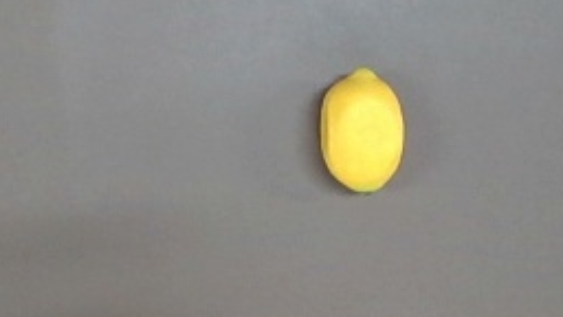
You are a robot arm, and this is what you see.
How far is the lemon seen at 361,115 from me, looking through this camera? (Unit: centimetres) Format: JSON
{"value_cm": 61}
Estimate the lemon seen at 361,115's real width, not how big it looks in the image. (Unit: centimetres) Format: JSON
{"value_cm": 6}
